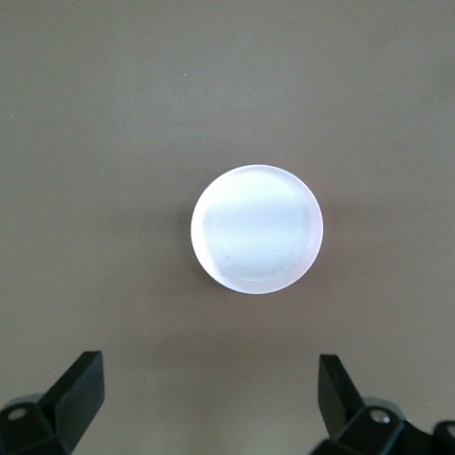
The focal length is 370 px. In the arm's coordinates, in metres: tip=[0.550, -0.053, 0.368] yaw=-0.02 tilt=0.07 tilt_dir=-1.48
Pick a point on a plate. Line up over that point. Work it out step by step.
Plate: pixel (258, 217)
Spot straight below the gripper: (226, 224)
Gap right in the image ≈ 0.046 m
Gap up in the image ≈ 0.010 m
Image right, in the arm's axes = (cos(yaw), sin(yaw)) = (cos(-0.02), sin(-0.02)) = (1.000, -0.020)
Image up, in the arm's axes = (-sin(yaw), cos(yaw)) = (0.020, 1.000)
Move = gap right × image right + gap up × image up = 0.046 × (1.000, -0.020) + 0.010 × (0.020, 1.000) = (0.046, 0.009) m
Target = tip + move = (0.550, -0.053) + (0.046, 0.009) = (0.596, -0.044) m
Distance to move = √(0.046² + 0.009²) = 0.047 m
Lined up to begin with (within 0.02 m)? 0.047 ≥ 0.02, so no
